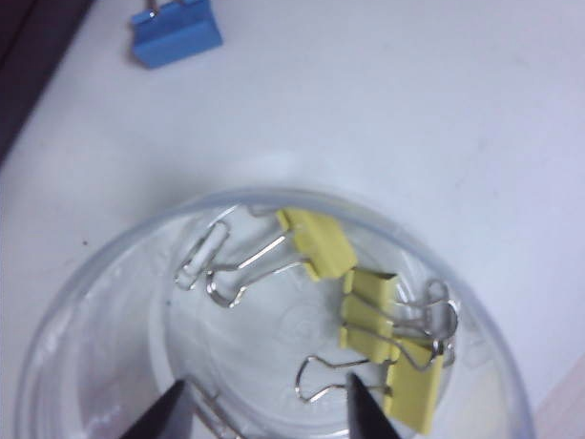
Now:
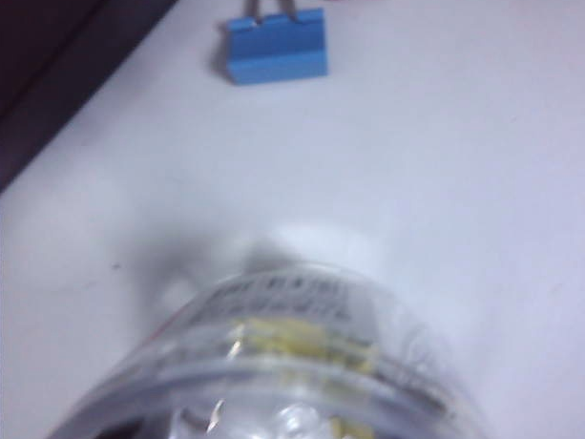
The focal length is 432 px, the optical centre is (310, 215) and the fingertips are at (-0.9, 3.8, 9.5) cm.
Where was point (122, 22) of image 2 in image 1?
[47, 35]
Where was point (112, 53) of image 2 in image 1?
[45, 63]
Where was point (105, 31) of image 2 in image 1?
[34, 44]
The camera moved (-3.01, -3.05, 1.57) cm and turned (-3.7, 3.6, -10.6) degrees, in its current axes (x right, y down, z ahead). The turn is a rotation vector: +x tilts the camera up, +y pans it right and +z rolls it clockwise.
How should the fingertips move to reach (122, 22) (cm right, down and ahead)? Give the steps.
Match in image 1: (47, 35)
Lens distortion: small
Corrected for the turn = (47, 35) rotated by (3.7, -3.6, 10.6) degrees = (42, -59)
Disparity in y = -59 - 22 = -81 px
Pixels from centre = -59 - 215 = -274 px
Depth = (focal length * move down - pixels from centre * move ahead) / disparity = (432 * (-3.05) - (-274) * 1.57) / (-81) = (-1317.6 - (-430.18)) / (-81) = -887.42 / (-81) = 11.0 cm
Right of the camera = (x - centre x) * depth / focal length = (122 - 310) * 11.0 / 432 = -4.8 cm
Down from the camera = (y - centre y) * depth / focal length = (22 - 215) * 11.0 / 432 = -4.9 cm
Offset = (right, down, depth) - fingertips = (-4.8, -4.9, 11.0) - (-0.9, 3.8, 9.5) = (-3.9, -8.7, 1.5) cm
Would the fingertips close on that exact spot? no
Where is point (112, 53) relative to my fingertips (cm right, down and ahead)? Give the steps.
Match in image 1: (45, 63)
Lens distortion: small
Corrected for the turn = (45, 63) rotated by (3.7, -3.6, 10.6) degrees = (36, -29)
Disparity in y = -29 - 53 = -82 px
Pixels from centre = -29 - 215 = -244 px
Depth = (focal length * move down - pixels from centre * move ahead) / disparity = (432 * (-3.05) - (-244) * 1.57) / (-82) = (-1317.6 - (-383.08)) / (-82) = -934.52 / (-82) = 11.4 cm
Right of the camera = (x - centre x) * depth / focal length = (112 - 310) * 11.4 / 432 = -5.2 cm
Down from the camera = (y - centre y) * depth / focal length = (53 - 215) * 11.4 / 432 = -4.3 cm
Offset = (right, down, depth) - fingertips = (-5.2, -4.3, 11.4) - (-0.9, 3.8, 9.5) = (-4.3, -8.1, 1.9) cm
Would the fingertips close on that exact spot? no
